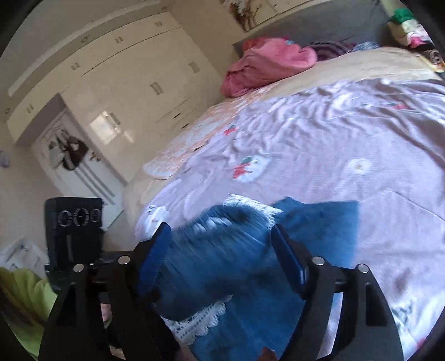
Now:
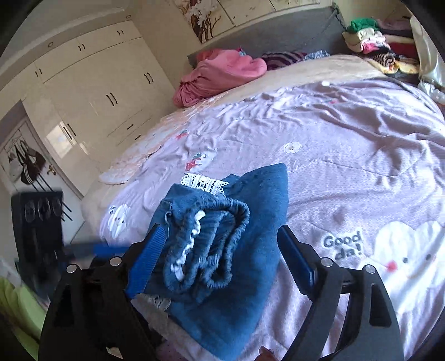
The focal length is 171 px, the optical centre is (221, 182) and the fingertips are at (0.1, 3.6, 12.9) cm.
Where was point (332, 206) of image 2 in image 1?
[398, 266]
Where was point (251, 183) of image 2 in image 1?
[314, 222]
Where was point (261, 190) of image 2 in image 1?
[325, 237]
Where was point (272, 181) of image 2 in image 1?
[342, 228]
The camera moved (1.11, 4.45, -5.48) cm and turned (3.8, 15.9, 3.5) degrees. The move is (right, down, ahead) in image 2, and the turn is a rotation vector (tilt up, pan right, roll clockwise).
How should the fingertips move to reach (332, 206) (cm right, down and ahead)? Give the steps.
Same point in image 1: (398, 266)
Lens distortion: too large to triangulate
Depth ≈ 16.2 cm
Right of the camera ≈ 12.6 cm
Down from the camera ≈ 2.7 cm
From the fingertips = (right, down, depth) - fingertips = (12.6, 2.7, 16.2) - (0.1, 3.6, 12.9) = (12.5, -0.9, 3.3) cm
If I closed now, would that point be between the fingertips? no
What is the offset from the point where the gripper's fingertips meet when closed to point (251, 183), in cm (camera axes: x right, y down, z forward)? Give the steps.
Same point in image 1: (314, 222)
Lens distortion: too large to triangulate
Depth ≈ 21.1 cm
Right of the camera = (x - centre x) × depth / focal length = (251 - 221) × 21.1 / 171 = 3.7 cm
Down from the camera = (y - centre y) × depth / focal length = (183 - 182) × 21.1 / 171 = 0.1 cm
From the fingertips = (right, down, depth) - fingertips = (3.7, 0.1, 21.1) - (0.1, 3.6, 12.9) = (3.6, -3.5, 8.2) cm
If I closed now, would that point be between the fingertips? no
